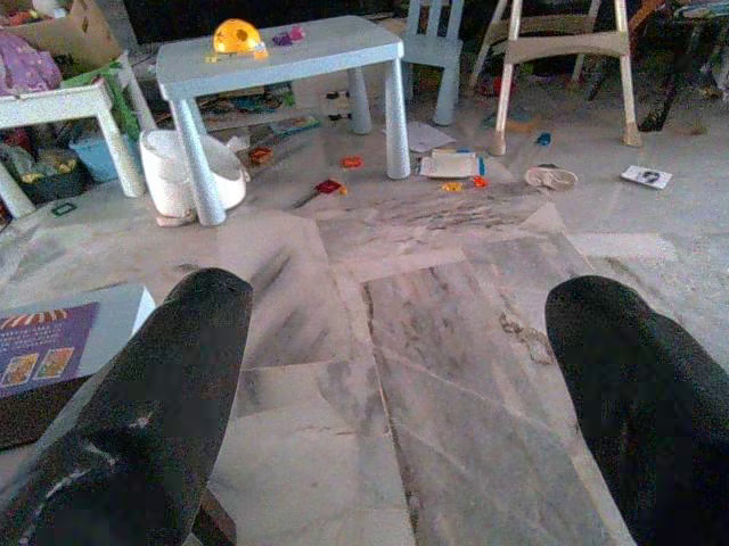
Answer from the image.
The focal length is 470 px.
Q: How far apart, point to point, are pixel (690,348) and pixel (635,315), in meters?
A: 0.011 m
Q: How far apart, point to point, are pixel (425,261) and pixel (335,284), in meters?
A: 0.252 m
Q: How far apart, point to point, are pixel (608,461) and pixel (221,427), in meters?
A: 0.068 m
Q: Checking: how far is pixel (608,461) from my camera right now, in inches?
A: 3.1 in
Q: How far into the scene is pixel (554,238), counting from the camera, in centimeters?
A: 130.4 cm
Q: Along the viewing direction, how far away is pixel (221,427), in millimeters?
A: 86 mm
